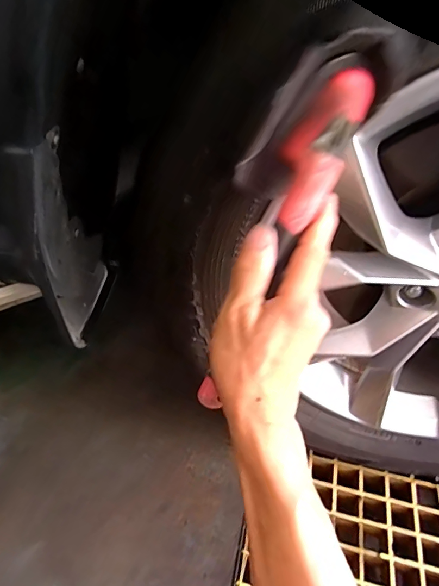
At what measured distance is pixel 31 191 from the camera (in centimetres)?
37.5

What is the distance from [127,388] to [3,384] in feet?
0.74

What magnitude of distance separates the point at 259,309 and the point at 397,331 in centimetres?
25.6

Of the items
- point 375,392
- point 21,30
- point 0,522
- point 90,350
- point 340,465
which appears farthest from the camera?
point 90,350

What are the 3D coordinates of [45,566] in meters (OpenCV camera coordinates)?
(-0.225, 0.353, 0.546)

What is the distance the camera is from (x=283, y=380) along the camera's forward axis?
0.917 ft

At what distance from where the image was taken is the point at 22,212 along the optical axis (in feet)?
1.29

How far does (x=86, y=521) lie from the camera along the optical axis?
0.58 metres

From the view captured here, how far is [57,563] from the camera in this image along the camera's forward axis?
548 millimetres

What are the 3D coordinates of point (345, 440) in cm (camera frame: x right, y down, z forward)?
(17.3, 20.2, 57.7)

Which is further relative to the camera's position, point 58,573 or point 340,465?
point 340,465

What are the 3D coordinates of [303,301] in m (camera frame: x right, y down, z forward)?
(0.053, 0.005, 0.266)

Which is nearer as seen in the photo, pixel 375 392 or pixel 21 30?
pixel 21 30

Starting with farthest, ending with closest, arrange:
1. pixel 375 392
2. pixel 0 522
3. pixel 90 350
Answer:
1. pixel 90 350
2. pixel 0 522
3. pixel 375 392

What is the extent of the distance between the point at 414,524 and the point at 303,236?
0.51 meters

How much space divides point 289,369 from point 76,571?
46.3 cm

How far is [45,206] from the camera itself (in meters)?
0.41

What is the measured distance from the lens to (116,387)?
0.71m

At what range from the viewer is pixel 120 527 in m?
0.57

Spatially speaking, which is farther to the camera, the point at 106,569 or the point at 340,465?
the point at 340,465

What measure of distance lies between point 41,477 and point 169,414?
0.20 meters

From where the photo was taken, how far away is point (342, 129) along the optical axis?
26.6cm

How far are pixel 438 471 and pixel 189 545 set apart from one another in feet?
1.15
